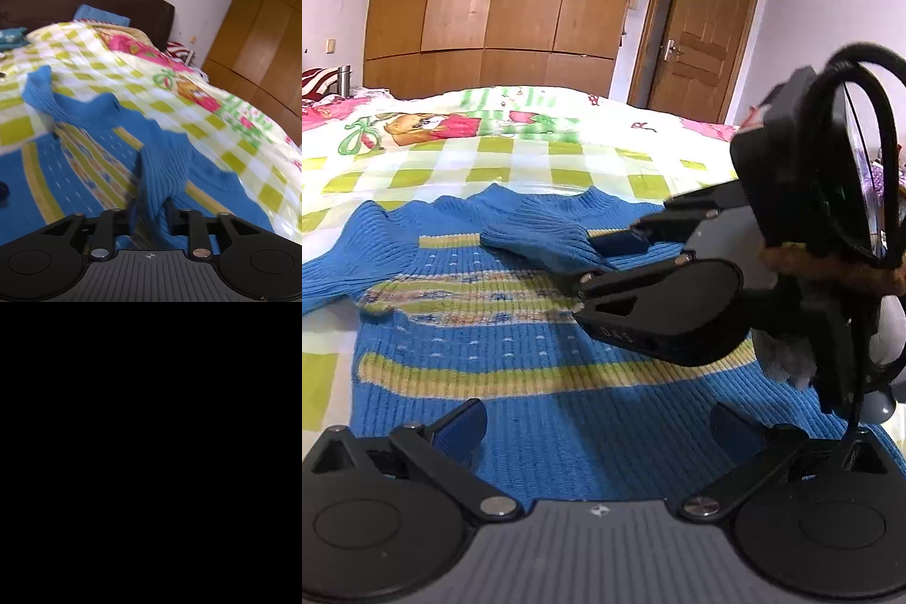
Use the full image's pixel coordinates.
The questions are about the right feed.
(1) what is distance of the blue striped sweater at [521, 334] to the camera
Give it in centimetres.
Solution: 22.5 centimetres
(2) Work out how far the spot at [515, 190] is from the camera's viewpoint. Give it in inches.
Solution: 15.5 inches
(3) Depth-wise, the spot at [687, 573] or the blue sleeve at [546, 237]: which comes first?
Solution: the spot at [687, 573]
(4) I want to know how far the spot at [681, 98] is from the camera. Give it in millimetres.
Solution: 2407 millimetres
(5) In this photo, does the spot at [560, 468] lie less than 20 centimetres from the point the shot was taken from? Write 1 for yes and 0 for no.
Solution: 1
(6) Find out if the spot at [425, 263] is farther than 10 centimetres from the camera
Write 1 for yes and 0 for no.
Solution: 1
